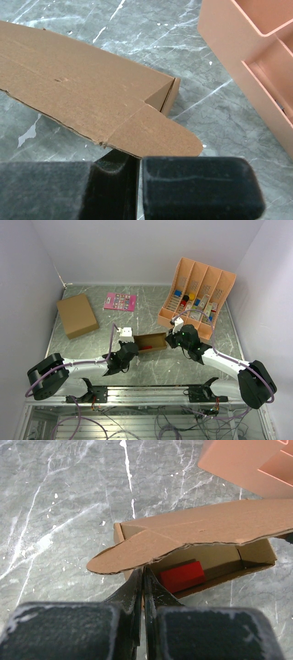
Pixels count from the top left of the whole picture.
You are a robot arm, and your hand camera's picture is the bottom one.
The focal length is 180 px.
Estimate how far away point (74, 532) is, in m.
0.226
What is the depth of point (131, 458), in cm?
27.5
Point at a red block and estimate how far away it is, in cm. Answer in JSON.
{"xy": [183, 576], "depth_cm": 22.6}
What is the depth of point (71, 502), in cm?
23.5
